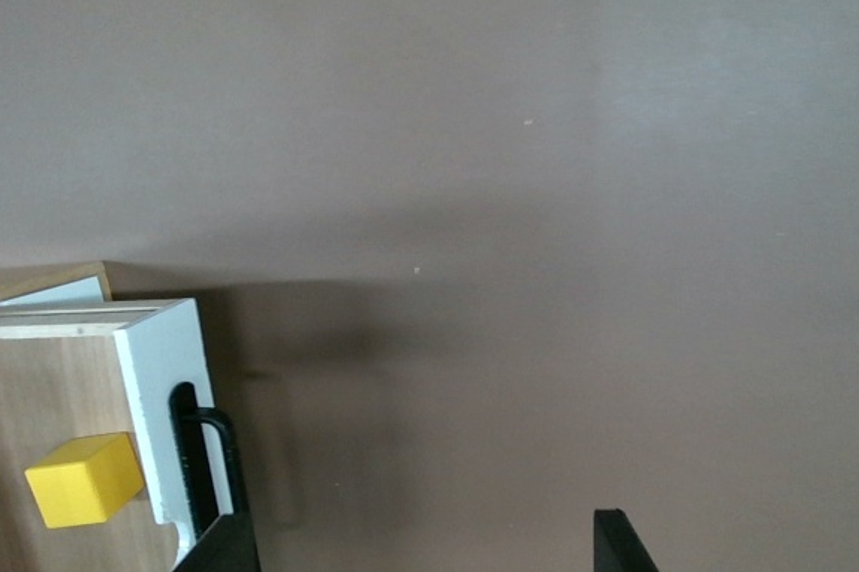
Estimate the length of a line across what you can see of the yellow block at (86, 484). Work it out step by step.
Physical span ≈ 6.9 cm
Endpoints: (71, 440), (100, 522)
Apparent span = √((100 − 71)² + (522 − 440)²) = 87 px
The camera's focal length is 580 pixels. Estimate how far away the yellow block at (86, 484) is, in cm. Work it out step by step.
Depth = focal length × physical span ÷ apparent span = 580 × 6.9 ÷ 87 = 46.0 cm
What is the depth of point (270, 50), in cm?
48.7
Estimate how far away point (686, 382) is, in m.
0.503
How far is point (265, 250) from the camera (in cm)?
53.7
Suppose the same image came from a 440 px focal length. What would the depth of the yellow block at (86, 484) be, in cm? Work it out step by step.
Depth = focal length × physical span ÷ apparent span = 440 × 6.9 ÷ 87 = 34.9 cm
